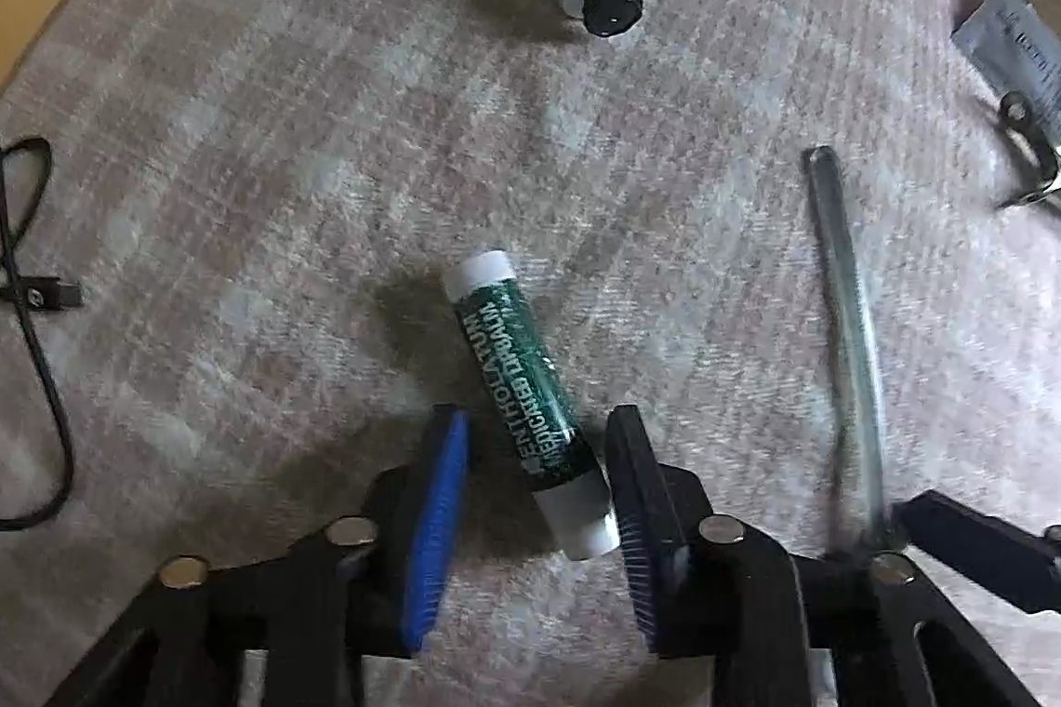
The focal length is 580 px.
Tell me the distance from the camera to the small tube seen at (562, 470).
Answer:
10.5 centimetres
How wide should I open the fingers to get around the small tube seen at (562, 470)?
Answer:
1.3 centimetres
